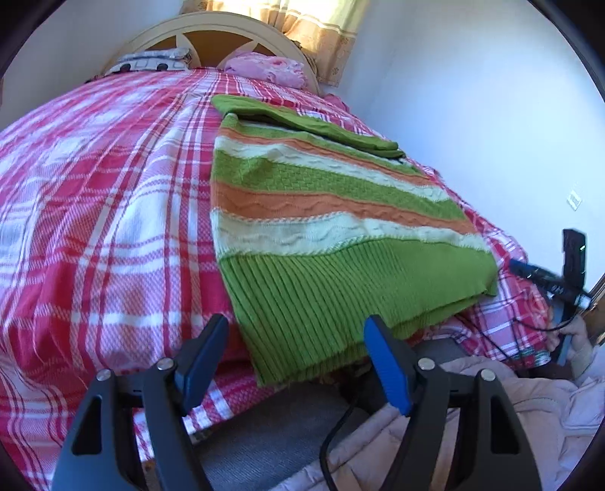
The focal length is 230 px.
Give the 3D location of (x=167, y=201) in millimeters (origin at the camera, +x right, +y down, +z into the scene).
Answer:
(-95, -41, 150)

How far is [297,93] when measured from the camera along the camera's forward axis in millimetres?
1001

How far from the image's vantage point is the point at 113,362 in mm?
82

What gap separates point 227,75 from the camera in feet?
3.255

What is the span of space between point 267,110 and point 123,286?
0.322m

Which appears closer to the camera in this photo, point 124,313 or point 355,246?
point 124,313

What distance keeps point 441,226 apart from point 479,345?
0.181 m

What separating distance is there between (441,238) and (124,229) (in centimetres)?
32.9

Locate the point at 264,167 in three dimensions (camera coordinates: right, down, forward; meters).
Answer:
(-0.030, -0.089, 0.218)

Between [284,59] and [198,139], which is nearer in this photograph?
[198,139]

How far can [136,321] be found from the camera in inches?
3.88

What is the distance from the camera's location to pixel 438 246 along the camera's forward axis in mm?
234

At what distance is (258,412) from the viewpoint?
130mm

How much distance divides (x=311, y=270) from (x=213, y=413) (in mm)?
108

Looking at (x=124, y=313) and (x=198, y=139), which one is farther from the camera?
(x=198, y=139)

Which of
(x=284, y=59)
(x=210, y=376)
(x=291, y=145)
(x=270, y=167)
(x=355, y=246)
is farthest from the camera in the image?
(x=284, y=59)

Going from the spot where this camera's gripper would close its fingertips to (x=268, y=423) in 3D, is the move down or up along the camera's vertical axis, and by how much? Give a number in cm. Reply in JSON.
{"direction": "down", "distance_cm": 7.9}

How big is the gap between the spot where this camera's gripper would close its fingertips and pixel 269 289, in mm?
22

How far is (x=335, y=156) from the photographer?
299 millimetres

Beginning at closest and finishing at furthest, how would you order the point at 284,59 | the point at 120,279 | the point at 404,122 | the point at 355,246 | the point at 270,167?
the point at 120,279 → the point at 355,246 → the point at 270,167 → the point at 284,59 → the point at 404,122

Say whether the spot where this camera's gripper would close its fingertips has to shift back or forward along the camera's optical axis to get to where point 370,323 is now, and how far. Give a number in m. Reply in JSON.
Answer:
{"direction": "back", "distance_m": 0.028}

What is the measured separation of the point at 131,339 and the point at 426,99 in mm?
2237

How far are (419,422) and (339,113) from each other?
3.439 feet

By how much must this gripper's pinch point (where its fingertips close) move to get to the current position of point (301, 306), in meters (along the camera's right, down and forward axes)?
(0.004, -0.005, 0.005)

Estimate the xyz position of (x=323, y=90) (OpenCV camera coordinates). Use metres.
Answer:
(0.263, -1.538, 1.707)

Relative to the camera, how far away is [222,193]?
16.8 cm

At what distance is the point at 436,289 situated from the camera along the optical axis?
190 millimetres
